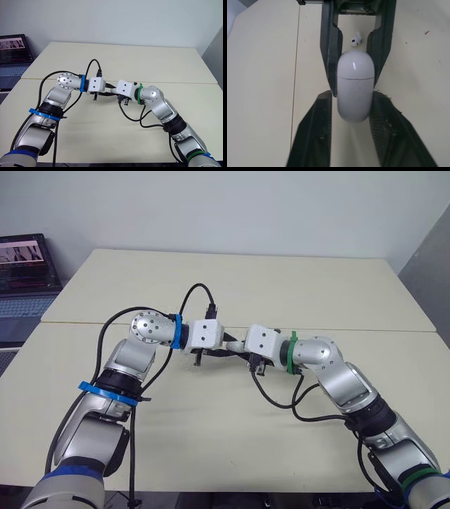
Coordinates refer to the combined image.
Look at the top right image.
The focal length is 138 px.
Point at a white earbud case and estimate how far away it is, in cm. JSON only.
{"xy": [355, 100], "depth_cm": 7.7}
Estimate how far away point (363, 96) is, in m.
0.077
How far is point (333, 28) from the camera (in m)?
0.095
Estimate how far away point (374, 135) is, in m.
0.077
